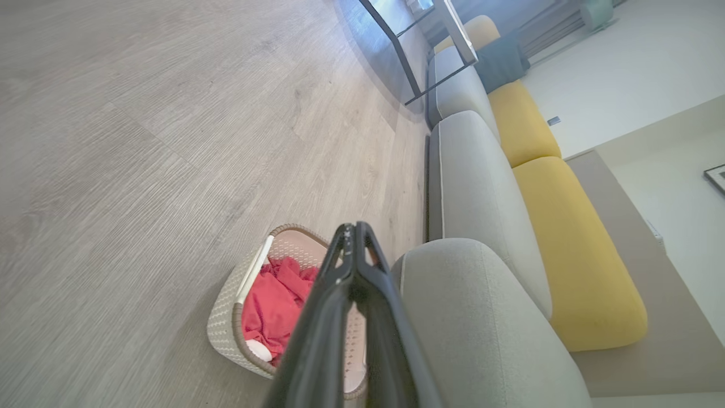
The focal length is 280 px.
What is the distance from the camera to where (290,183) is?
0.72 m

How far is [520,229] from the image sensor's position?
3.654 feet

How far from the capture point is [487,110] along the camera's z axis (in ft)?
6.86

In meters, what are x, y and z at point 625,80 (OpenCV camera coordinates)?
(2.280, -0.976, 2.266)

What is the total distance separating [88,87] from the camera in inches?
17.76

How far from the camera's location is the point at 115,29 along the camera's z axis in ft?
1.71

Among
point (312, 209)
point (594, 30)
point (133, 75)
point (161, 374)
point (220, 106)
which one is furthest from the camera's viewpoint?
point (594, 30)

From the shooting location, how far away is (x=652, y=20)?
2.50 m

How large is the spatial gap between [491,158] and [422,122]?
0.67m

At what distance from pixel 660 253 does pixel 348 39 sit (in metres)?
2.00

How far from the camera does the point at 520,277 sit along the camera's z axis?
923 mm

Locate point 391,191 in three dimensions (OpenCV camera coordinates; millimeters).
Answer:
(128, -10, 1143)

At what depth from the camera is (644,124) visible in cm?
188.1

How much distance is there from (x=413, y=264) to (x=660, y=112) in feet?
7.91

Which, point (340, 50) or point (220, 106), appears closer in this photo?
point (220, 106)

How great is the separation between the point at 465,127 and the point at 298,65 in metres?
1.01

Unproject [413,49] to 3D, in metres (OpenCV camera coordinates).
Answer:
(0.471, -1.291, 2.434)

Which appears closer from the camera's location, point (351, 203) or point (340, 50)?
point (351, 203)

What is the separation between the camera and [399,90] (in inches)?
68.54

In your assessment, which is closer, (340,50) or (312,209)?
(312,209)

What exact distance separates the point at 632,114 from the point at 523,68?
127.1 centimetres

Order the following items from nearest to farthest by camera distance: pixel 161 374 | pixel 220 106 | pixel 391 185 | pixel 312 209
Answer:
pixel 161 374
pixel 220 106
pixel 312 209
pixel 391 185

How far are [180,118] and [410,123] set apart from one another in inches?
51.97
